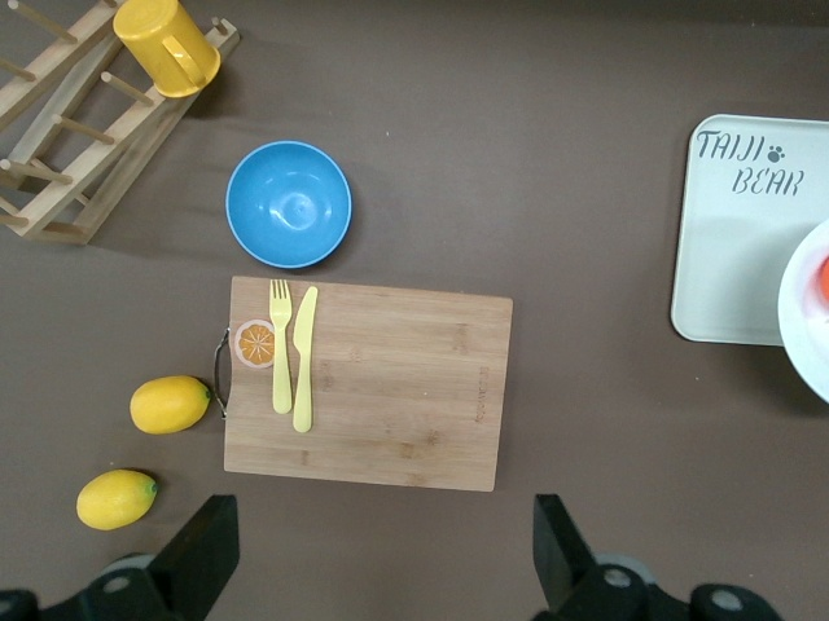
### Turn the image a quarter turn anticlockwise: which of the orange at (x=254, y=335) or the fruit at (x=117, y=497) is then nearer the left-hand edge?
the orange

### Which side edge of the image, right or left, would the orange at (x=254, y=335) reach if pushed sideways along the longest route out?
right

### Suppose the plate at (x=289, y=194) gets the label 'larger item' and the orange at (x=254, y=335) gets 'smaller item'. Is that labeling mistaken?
no

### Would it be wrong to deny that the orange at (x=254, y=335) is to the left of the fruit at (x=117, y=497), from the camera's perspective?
no

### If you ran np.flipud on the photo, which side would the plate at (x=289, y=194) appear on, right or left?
left

